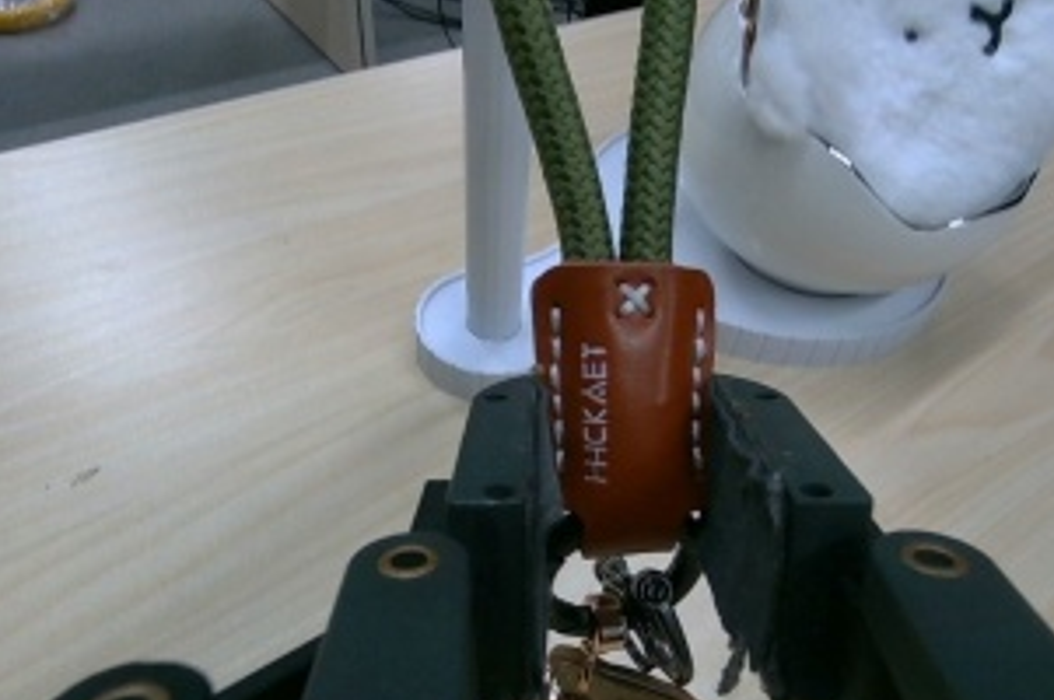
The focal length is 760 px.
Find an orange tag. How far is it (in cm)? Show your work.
Location: (621, 313)
Edges: (623, 264), (623, 551)
Apparent size = 551 - 264 = 287 px
Physical size: about 3.4 cm
Depth = focal length * physical size / apparent size = 760 * 3.4 / 287 = 9.0 cm
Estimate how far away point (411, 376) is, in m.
0.275
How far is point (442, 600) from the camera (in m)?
0.064
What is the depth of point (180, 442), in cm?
24.9
